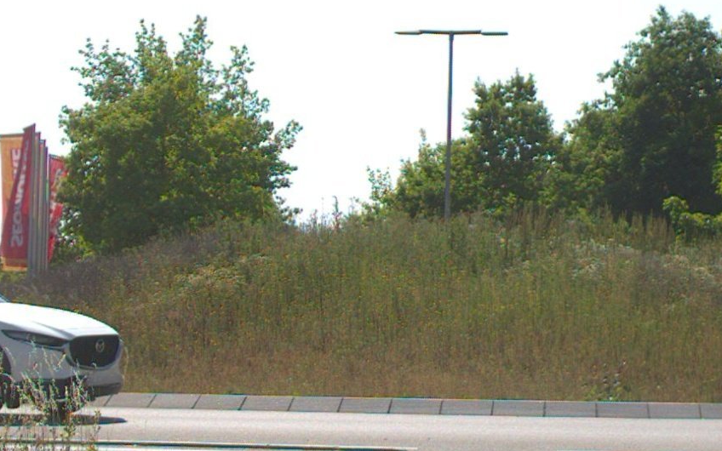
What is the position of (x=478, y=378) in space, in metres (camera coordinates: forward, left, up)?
(33.76, -1.35, -1.76)

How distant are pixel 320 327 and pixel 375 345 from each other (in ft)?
5.82

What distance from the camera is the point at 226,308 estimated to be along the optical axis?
129 feet

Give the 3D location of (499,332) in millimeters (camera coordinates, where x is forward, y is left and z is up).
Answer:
(36631, -1738, -1339)

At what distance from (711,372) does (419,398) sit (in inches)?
254

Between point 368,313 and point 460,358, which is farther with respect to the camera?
point 368,313

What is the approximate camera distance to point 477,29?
65765 mm

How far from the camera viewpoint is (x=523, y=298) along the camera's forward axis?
37305mm

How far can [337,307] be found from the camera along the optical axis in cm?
3849

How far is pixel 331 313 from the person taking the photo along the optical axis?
126 feet

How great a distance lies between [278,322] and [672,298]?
532cm

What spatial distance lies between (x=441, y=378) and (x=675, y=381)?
108 inches

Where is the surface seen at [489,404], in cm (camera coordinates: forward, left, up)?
(2910, -128, -178)

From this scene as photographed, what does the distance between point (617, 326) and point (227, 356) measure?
5.08m

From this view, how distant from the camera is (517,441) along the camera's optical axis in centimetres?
2348

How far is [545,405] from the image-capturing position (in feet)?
95.0

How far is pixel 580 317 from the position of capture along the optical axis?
36.5 meters

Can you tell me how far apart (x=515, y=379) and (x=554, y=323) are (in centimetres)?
216

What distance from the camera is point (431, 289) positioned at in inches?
1510
